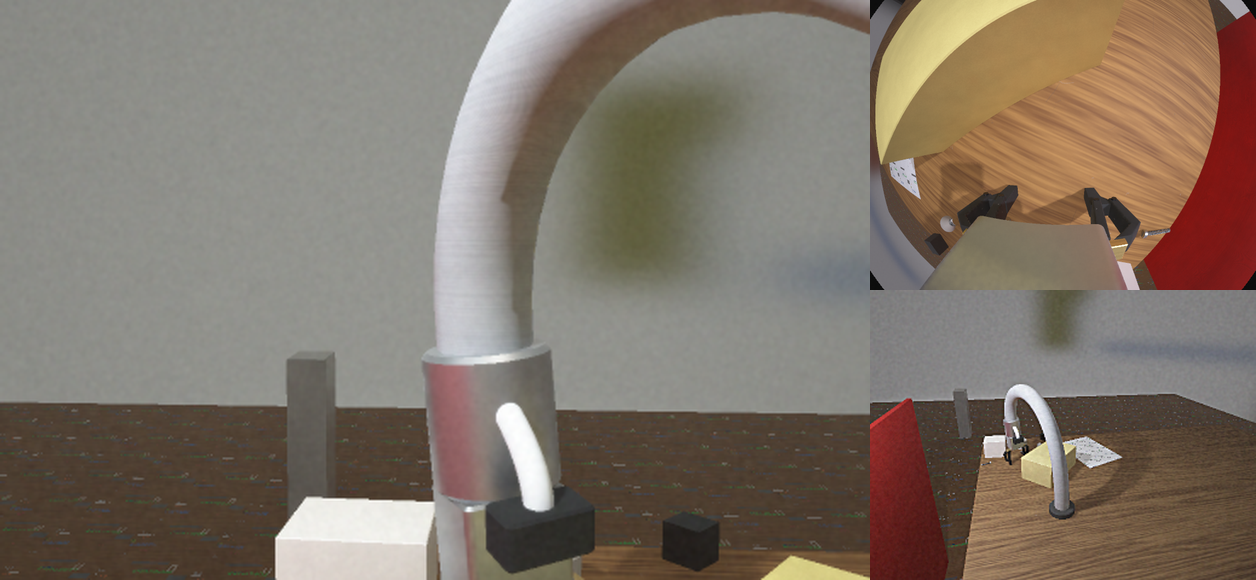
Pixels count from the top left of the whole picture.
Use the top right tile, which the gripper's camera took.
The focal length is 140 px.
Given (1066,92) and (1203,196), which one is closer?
(1066,92)

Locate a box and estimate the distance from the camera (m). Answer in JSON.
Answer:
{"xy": [979, 65], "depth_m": 0.055}

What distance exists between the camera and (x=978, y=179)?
5.77 inches

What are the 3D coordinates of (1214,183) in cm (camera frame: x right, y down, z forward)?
(48.8, 12.4, 26.3)

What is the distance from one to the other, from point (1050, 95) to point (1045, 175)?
7.8cm

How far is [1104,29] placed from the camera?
64mm

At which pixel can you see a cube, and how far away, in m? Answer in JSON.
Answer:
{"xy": [937, 243], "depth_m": 0.155}

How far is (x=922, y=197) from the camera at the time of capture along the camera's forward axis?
167mm

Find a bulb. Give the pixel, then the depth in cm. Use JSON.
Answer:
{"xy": [948, 224], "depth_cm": 13.9}

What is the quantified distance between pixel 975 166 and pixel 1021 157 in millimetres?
62

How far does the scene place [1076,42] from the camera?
72 millimetres

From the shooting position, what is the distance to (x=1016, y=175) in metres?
0.141

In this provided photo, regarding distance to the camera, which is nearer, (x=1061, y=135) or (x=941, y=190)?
(x=1061, y=135)

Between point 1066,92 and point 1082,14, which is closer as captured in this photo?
point 1082,14

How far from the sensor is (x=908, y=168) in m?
0.164

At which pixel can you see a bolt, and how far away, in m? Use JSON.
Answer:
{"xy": [1146, 233], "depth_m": 0.127}

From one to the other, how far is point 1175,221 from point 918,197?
0.758 metres

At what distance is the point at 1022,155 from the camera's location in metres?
0.138

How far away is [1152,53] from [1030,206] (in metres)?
0.219

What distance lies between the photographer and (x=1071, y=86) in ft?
0.420

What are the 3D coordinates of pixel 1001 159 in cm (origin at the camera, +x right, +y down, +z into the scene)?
(-6.5, 1.6, 14.1)
